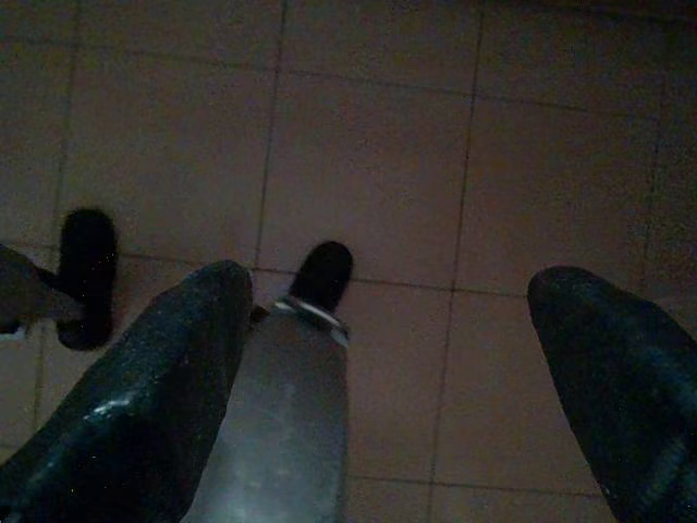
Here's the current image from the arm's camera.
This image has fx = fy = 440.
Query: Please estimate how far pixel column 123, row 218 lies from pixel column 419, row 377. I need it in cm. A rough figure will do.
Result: 49cm
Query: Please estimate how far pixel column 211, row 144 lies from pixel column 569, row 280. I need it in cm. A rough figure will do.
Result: 61cm
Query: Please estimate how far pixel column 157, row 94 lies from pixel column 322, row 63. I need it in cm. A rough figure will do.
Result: 24cm
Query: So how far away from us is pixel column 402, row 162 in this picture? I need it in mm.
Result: 646mm
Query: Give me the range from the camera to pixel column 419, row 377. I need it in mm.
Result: 662mm
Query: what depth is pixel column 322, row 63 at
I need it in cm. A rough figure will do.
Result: 63cm
